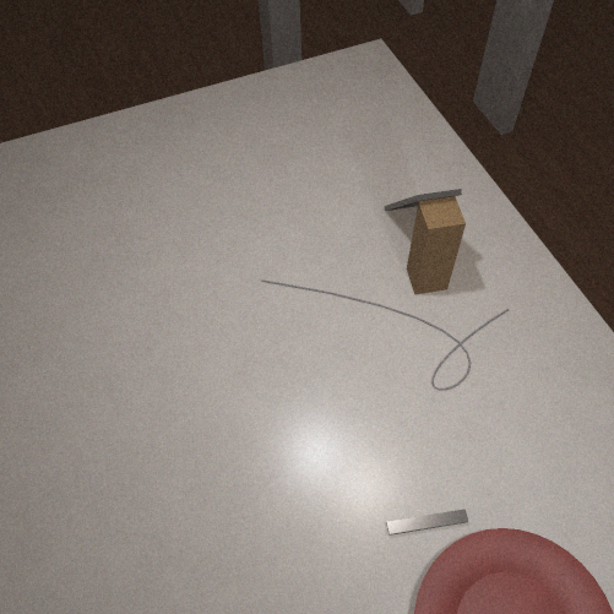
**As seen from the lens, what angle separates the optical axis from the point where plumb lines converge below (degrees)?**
34

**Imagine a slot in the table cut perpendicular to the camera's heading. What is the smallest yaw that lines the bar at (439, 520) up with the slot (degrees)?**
8

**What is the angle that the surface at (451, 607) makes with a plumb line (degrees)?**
73

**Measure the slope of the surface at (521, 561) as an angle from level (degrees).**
16

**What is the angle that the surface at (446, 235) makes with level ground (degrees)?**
90

